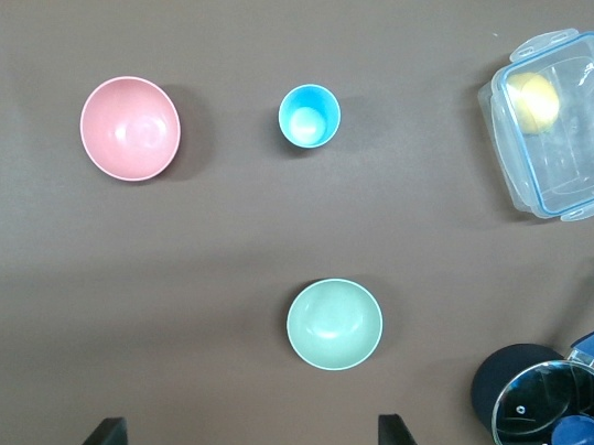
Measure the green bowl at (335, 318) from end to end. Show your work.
True size ≈ 14.0 cm
Edges: (287, 324), (381, 324)
Size in the image = 381 - 287 = 94 px
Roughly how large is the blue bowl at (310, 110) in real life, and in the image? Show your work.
True size ≈ 8.5 cm
Edges: (309, 84), (309, 148)
Size in the image = 148 - 84 = 64 px
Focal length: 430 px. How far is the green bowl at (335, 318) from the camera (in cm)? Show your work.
Depth = focal length · true size / size in the image = 430 · 14.0 / 94 = 64.0 cm
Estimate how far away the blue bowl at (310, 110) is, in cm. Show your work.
Depth = focal length · true size / size in the image = 430 · 8.5 / 64 = 57.1 cm
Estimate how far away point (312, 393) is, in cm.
67.6
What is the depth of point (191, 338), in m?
0.667
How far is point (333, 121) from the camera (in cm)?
56.9
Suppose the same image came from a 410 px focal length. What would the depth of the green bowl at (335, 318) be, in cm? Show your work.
Depth = focal length · true size / size in the image = 410 · 14.0 / 94 = 61.1 cm
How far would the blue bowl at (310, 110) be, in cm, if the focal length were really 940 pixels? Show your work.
Depth = focal length · true size / size in the image = 940 · 8.5 / 64 = 124.8 cm
